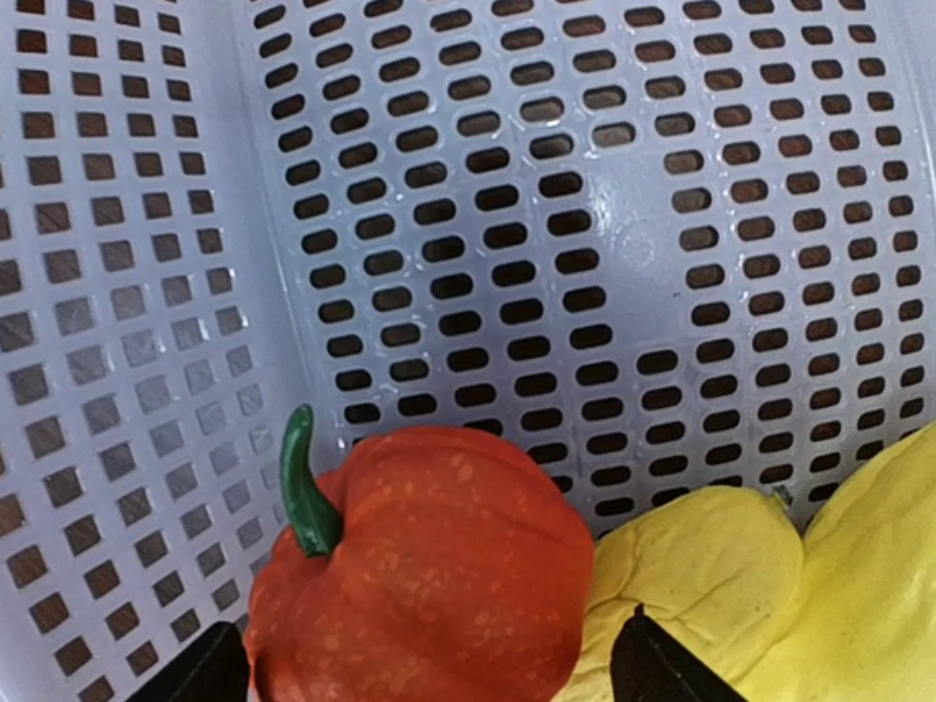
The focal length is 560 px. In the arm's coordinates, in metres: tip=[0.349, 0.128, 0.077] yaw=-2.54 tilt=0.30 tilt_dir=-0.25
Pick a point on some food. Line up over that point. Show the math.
Food: pixel (428, 632)
Spot straight below the gripper: (428, 655)
Gap right in the picture ≈ 0.001 m
Gap up in the picture ≈ 0.012 m
Picture right, in the arm's axes = (cos(yaw), sin(yaw)) = (cos(-2.54), sin(-2.54)) = (-0.824, -0.566)
Picture up, in the arm's axes = (-sin(yaw), cos(yaw)) = (0.566, -0.824)
Move = gap right × picture right + gap up × picture up = 0.001 × (-0.824, -0.566) + 0.012 × (0.566, -0.824) = (0.006, -0.010) m
New position = tip + move = (0.349, 0.128) + (0.006, -0.010) = (0.355, 0.118) m
Distance to move = √(0.006² + (-0.010)²) = 0.012 m
Already lined up (within 0.02 m)? 0.012 < 0.02, so yes
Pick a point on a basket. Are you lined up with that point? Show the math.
Basket: pixel (599, 217)
Spot straight below the gripper: (428, 655)
Gap right in the picture ≈ 0.031 m
Gap up in the picture ≈ 0.079 m
Picture right, in the arm's axes = (cos(yaw), sin(yaw)) = (cos(-2.54), sin(-2.54)) = (-0.824, -0.566)
Picture up, in the arm's axes = (-sin(yaw), cos(yaw)) = (0.566, -0.824)
Move = gap right × picture right + gap up × picture up = 0.031 × (-0.824, -0.566) + 0.079 × (0.566, -0.824) = (0.019, -0.083) m
New position = tip + move = (0.349, 0.128) + (0.019, -0.083) = (0.368, 0.045) m
Distance to move = √(0.019² + (-0.083)²) = 0.085 m
Lined up (within 0.02 m)? 0.085 ≥ 0.02, so no
